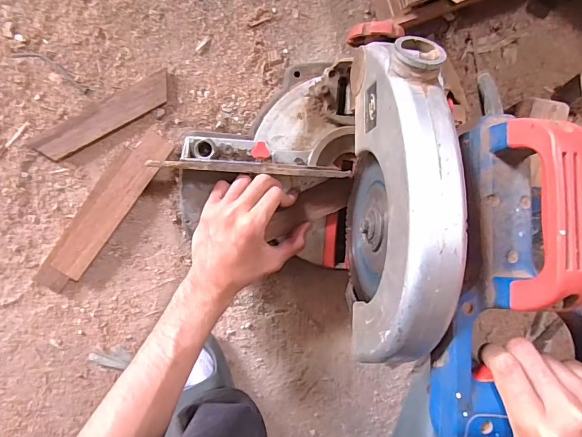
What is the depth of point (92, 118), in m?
0.459
